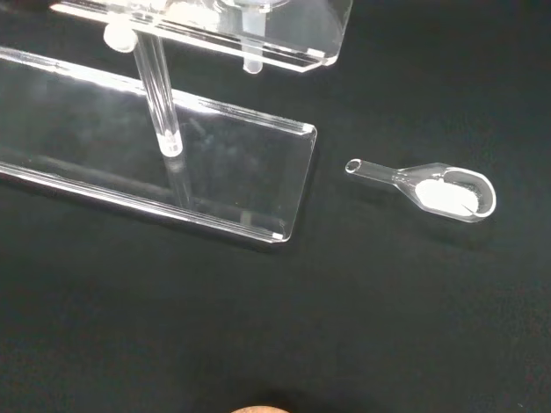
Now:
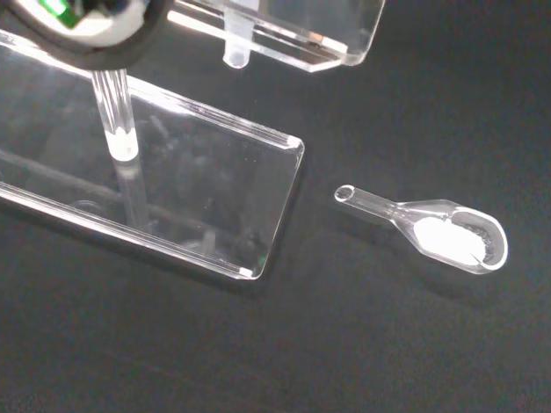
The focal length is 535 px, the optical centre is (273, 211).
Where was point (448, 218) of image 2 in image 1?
[441, 177]
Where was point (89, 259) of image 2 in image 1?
[153, 236]
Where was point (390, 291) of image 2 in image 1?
[398, 242]
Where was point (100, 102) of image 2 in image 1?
[152, 111]
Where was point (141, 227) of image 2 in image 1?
[190, 207]
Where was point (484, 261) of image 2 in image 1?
[477, 211]
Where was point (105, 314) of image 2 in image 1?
[169, 277]
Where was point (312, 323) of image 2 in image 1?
[335, 273]
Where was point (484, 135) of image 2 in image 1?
[472, 106]
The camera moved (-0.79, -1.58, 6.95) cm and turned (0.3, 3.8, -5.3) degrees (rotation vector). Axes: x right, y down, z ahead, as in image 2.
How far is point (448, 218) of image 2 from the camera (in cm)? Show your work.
Same point in image 1: (441, 177)
Lens distortion: small
With the camera's turn undone = (441, 177) rotated by (-0.3, -3.8, 5.3) degrees = (405, 194)
Disparity in x = 405 - 448 = -43 px
Pixels from centre = 405 - 273 = 132 px
Depth = (focal length · move right - pixels from centre · move ahead) / disparity = (535 · (-0.79) - 132 · 6.95) / (-43) = (-422.65 - 917.4) / (-43) = -1340.05 / (-43) = 31.2 cm
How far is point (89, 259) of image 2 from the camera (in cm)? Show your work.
Same point in image 1: (153, 236)
Lens distortion: small
With the camera's turn undone = (153, 236) rotated by (-0.3, -3.8, 5.3) degrees = (113, 226)
Disparity in y = 226 - 259 = -33 px
Pixels from centre = 226 - 211 = 15 px
Depth = (focal length · move down - pixels from centre · move ahead) / disparity = (535 · (-1.58) - 15 · 6.95) / (-33) = (-845.3 - 104.25) / (-33) = -949.55 / (-33) = 28.8 cm
